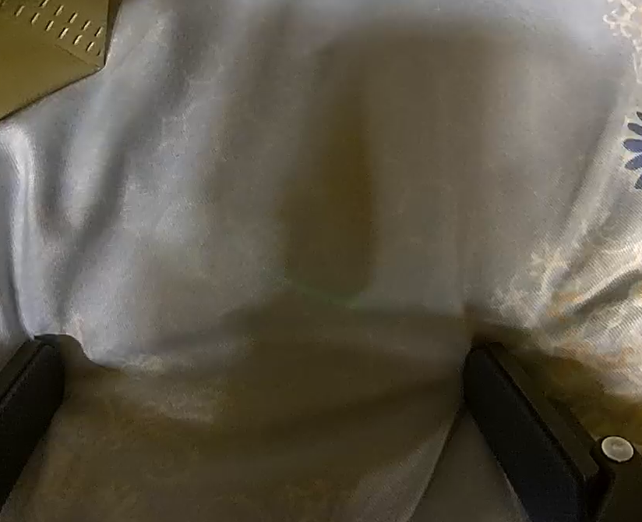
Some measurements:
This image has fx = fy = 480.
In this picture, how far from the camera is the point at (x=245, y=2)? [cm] Approximately 11.1 cm.
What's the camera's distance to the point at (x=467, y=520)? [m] Approximately 0.082 m.
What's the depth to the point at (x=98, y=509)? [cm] Approximately 7.6 cm.
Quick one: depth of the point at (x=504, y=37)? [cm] Approximately 9.0 cm.
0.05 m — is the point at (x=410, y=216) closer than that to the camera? No.
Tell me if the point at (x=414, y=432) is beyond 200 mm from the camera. No.
